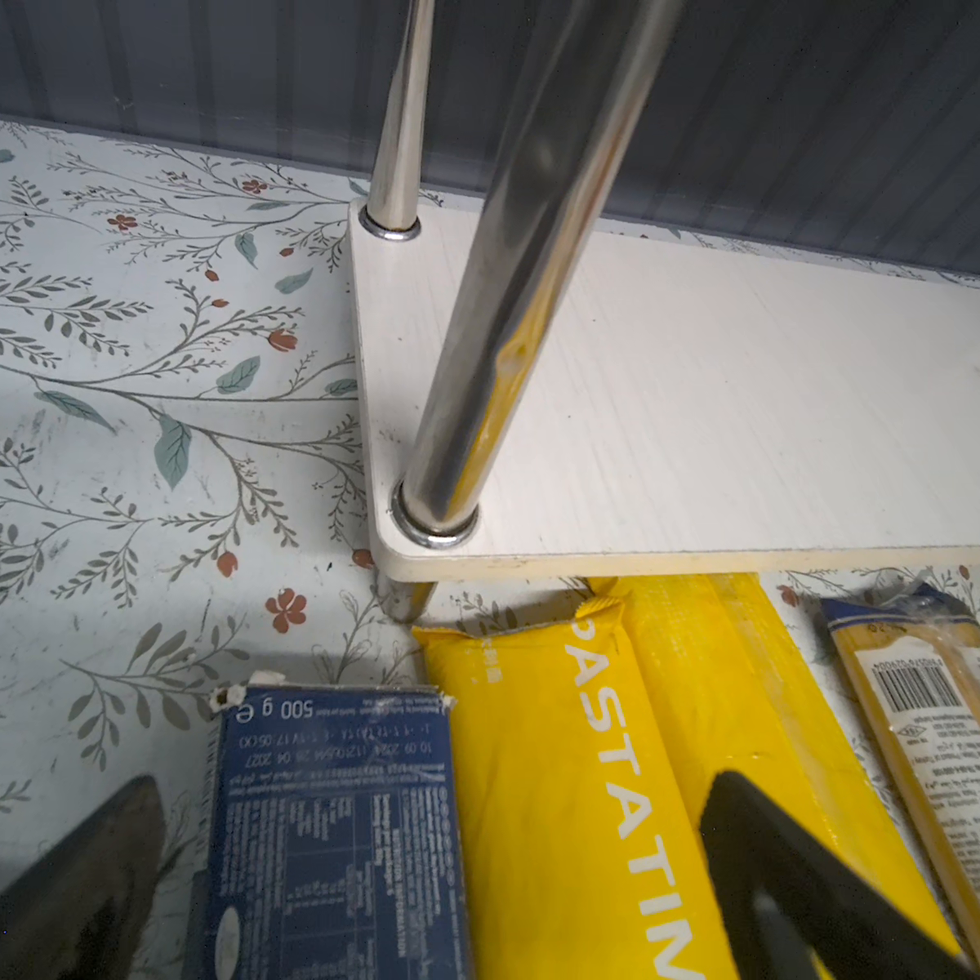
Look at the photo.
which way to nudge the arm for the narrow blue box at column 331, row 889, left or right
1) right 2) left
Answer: 2
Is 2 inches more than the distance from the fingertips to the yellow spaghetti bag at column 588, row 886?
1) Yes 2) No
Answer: 2
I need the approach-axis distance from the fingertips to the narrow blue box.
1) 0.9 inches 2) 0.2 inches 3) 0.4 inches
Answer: 1
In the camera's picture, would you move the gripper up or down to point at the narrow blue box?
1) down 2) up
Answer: 1
